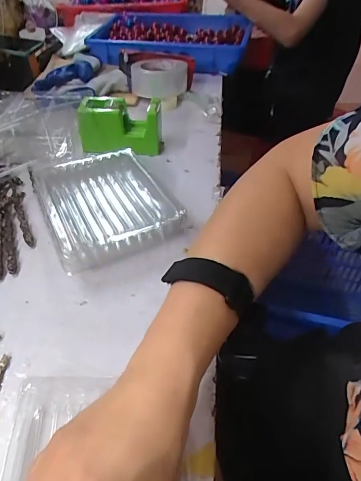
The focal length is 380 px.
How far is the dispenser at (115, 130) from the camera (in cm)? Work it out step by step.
Edges: (78, 126), (161, 126)
Real size: about 13.7 cm
Apparent size = 161 - 78 = 83 px
Distance = focal length * real size / apparent size = 380 * 13.7 / 83 = 62.7 cm
